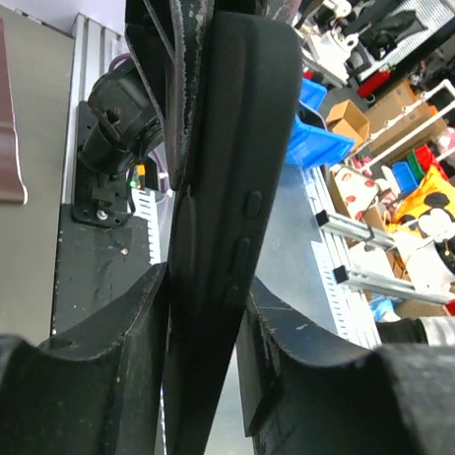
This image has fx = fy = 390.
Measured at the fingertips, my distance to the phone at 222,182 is 7.1 cm.
